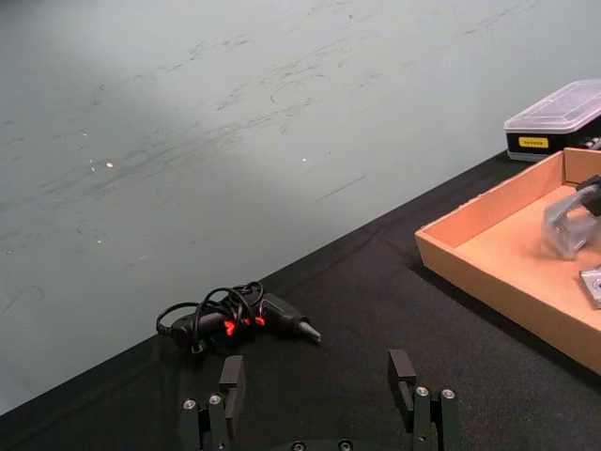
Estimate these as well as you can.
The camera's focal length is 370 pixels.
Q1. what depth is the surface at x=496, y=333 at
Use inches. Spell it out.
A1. eleven inches

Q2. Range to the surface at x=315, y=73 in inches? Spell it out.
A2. twenty-seven inches

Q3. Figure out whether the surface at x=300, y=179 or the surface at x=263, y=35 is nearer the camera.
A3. the surface at x=263, y=35

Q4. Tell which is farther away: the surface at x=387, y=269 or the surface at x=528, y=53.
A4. the surface at x=528, y=53

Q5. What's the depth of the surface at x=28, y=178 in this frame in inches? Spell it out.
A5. twenty-three inches

